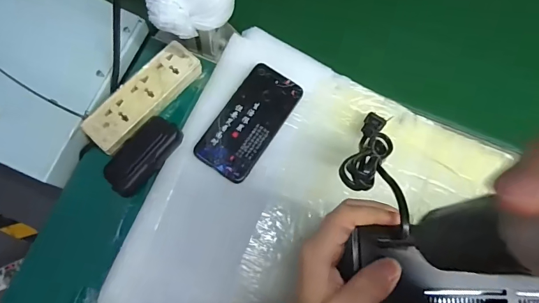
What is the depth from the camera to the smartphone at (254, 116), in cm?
50.4
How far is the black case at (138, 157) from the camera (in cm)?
48.4
